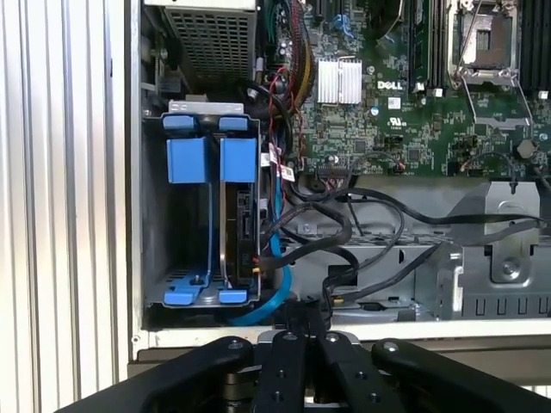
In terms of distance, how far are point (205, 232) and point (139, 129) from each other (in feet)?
0.553

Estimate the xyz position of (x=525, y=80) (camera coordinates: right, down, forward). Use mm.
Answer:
(266, -139, 358)

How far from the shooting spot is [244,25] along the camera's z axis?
0.684 feet

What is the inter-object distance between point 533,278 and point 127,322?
316 mm

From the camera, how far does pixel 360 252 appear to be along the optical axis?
0.273 m

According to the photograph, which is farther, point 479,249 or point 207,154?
point 479,249

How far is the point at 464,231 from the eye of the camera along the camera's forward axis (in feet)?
0.980

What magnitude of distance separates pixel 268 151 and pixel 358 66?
14.0 centimetres

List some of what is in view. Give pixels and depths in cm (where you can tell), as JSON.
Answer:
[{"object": "blue wire", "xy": [287, 280]}, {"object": "disk", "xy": [234, 225], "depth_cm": 21.0}]

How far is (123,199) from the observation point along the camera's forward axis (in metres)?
0.347

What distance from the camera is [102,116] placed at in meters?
0.342

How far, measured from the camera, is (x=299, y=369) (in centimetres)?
9.4

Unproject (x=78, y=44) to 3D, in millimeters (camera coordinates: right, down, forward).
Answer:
(-196, -167, 336)

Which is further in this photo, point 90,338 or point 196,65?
point 90,338

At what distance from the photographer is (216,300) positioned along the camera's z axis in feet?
0.693

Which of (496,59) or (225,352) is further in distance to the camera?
(496,59)

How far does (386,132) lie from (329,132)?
6.0 cm

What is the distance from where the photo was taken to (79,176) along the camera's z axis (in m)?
0.340
